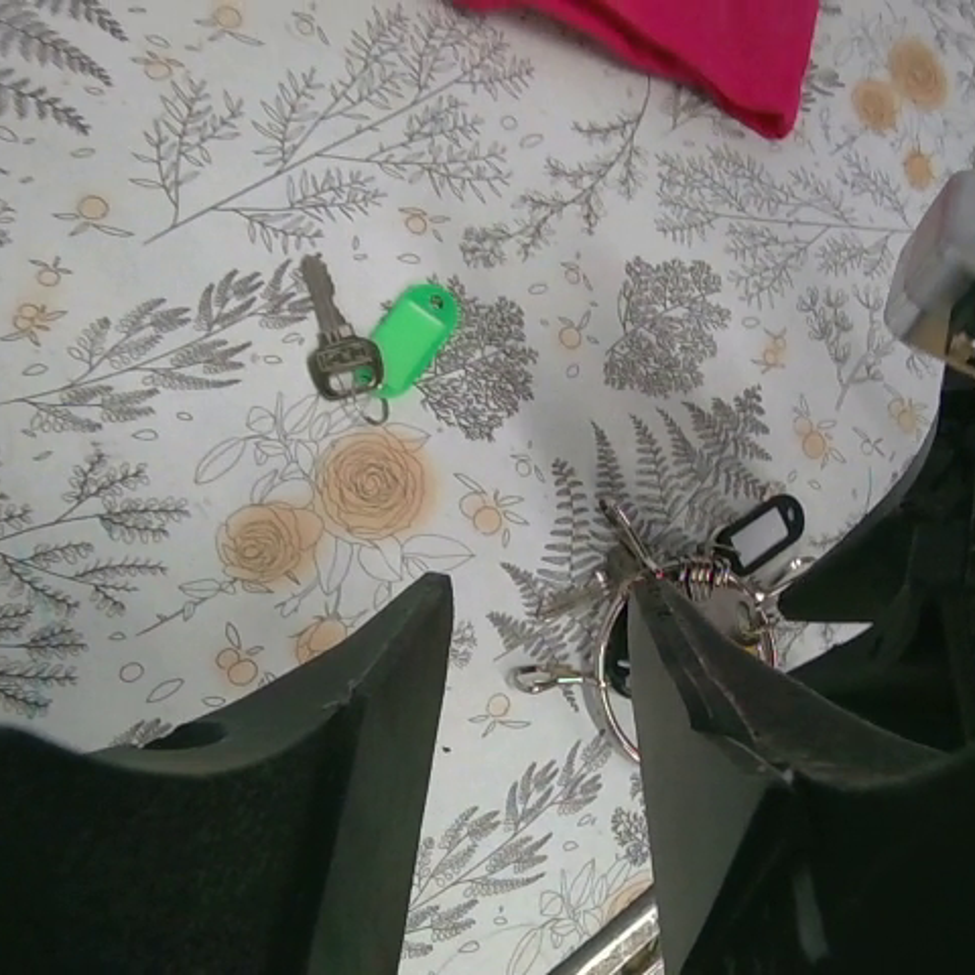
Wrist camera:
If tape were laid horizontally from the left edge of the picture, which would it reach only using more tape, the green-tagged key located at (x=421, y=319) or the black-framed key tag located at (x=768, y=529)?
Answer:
the black-framed key tag
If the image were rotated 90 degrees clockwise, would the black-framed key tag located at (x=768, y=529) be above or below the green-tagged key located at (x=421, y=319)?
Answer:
below
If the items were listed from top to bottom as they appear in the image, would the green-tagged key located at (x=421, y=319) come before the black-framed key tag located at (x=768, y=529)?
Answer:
yes
